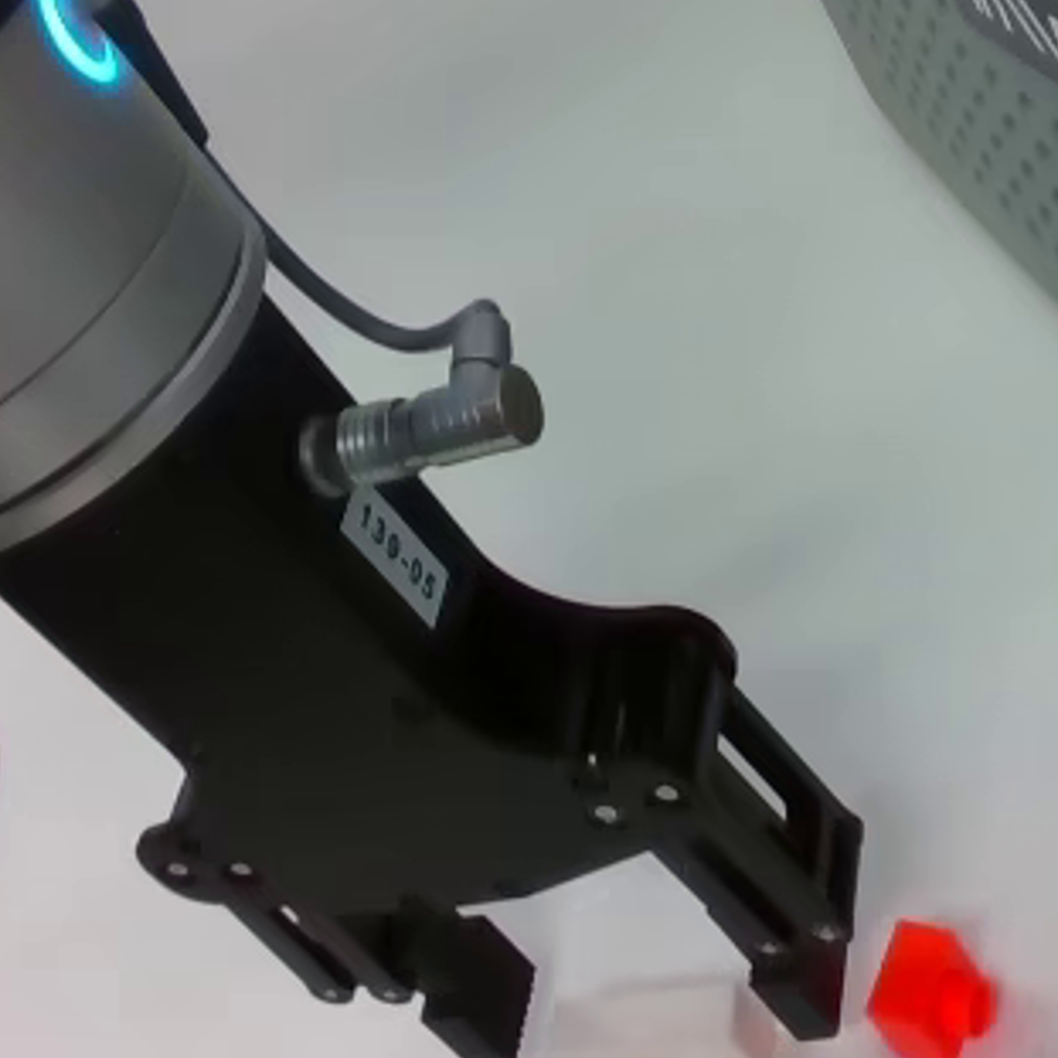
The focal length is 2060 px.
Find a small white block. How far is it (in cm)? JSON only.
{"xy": [658, 1056], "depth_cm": 31.5}
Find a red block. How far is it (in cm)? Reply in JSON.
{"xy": [930, 991], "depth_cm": 30.1}
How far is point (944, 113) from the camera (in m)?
0.377
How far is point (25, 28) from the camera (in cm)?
19.6
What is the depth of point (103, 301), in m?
0.205
